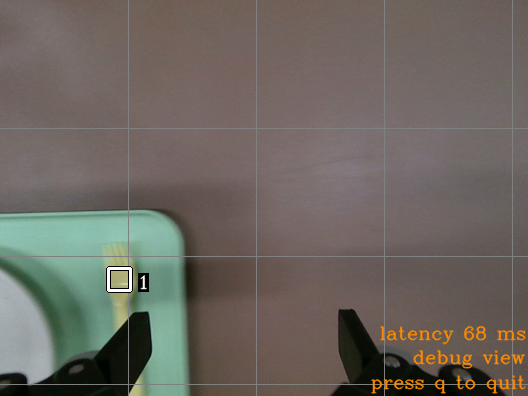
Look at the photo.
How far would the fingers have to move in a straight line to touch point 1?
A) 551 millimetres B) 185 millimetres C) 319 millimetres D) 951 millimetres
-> B
